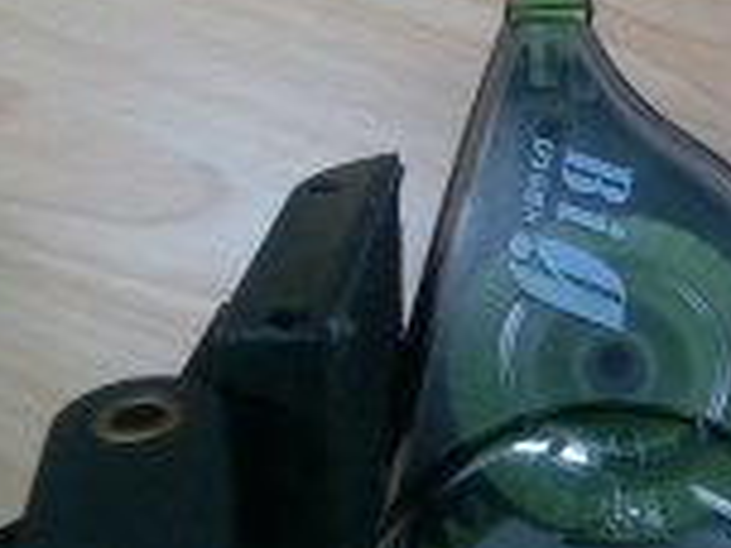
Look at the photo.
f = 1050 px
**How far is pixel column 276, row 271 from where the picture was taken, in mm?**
82 mm

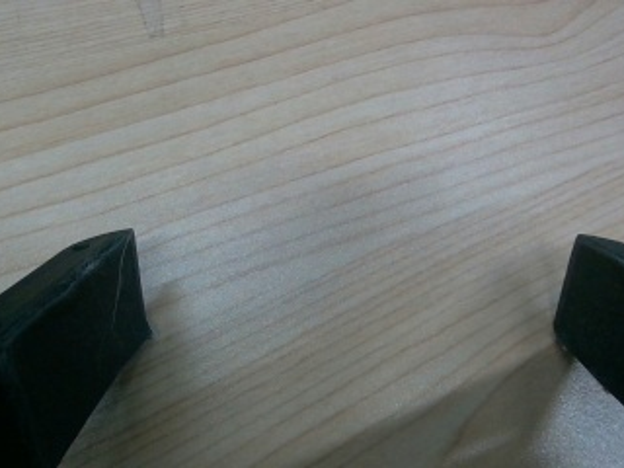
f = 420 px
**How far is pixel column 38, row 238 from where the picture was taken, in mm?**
108 mm

